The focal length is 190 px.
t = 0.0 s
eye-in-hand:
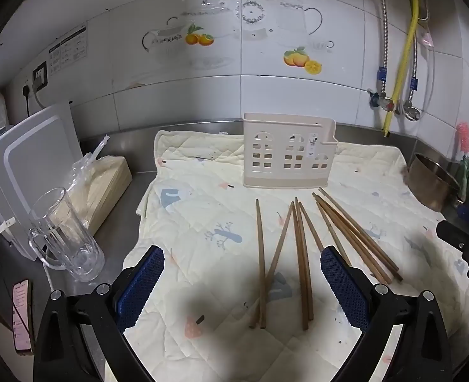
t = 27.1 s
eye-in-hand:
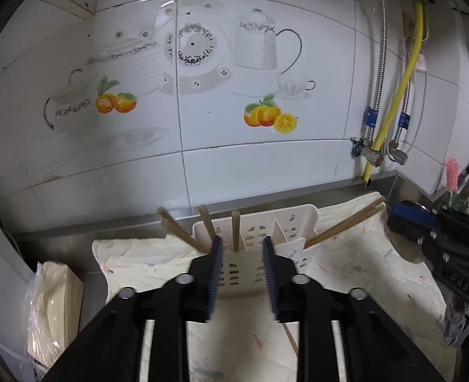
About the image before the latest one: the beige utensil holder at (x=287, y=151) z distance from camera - 14.0 inches
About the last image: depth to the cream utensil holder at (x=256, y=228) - 12.2 inches
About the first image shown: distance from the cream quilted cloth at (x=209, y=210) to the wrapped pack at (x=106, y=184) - 9.3 inches
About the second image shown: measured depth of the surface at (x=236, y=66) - 9.6 inches
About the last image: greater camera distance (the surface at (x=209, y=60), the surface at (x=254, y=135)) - the surface at (x=254, y=135)
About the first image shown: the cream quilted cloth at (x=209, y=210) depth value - 13.8 inches
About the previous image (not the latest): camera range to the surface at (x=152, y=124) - 17.8 inches
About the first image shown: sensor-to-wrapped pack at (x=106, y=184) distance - 14.0 inches
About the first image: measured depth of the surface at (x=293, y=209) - 13.7 inches
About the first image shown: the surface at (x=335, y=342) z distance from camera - 6.0 inches
